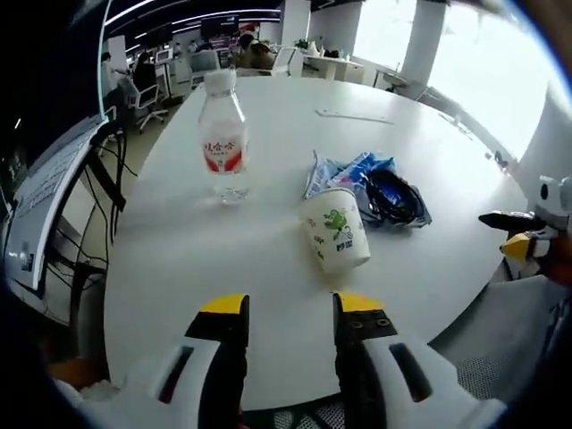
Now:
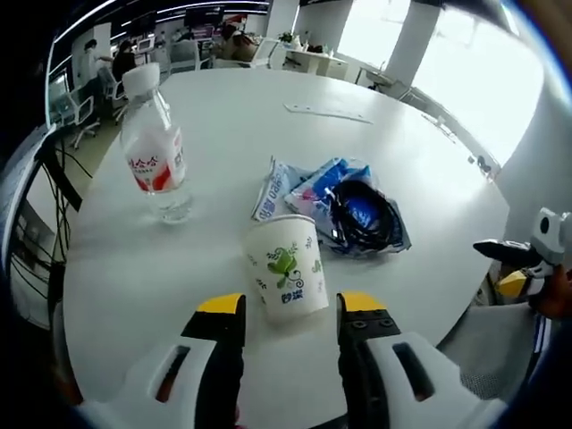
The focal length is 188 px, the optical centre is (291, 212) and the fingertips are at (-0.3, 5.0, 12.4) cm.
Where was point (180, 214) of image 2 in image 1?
[239, 196]
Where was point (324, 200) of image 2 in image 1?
[360, 182]
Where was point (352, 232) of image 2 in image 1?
[384, 208]
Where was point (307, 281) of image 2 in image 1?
[355, 235]
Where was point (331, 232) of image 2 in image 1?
[367, 206]
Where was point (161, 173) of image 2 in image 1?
[233, 156]
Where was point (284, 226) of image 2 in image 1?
[334, 195]
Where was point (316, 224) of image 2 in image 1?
[356, 198]
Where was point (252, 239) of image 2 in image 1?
[309, 207]
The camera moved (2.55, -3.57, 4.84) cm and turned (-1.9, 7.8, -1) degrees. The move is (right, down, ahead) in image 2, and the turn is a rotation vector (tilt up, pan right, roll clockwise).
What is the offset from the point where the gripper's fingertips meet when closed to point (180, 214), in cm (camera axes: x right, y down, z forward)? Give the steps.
Same point in image 1: (239, 196)
Lens distortion: too large to triangulate
Depth by eye ≈ 19.0 cm
Right of the camera ≈ -12.8 cm
Down from the camera ≈ 0.2 cm
Offset = (right, down, depth) - fingertips = (-12.8, 0.2, 19.0) - (-0.3, 5.0, 12.4) = (-12.5, -4.8, 6.6) cm
Is that point where the fingertips would close? no
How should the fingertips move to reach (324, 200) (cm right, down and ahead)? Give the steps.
Same point in image 1: (360, 182)
Lens distortion: too large to triangulate
Depth by eye ≈ 20.4 cm
Right of the camera = (x - centre x) × depth / focal length = (324 - 291) × 20.4 / 188 = 3.6 cm
Down from the camera = (y - centre y) × depth / focal length = (200 - 212) × 20.4 / 188 = -1.3 cm
Offset = (right, down, depth) - fingertips = (3.6, -1.3, 20.4) - (-0.3, 5.0, 12.4) = (3.9, -6.3, 8.0) cm
Is that point where the fingertips would close? no
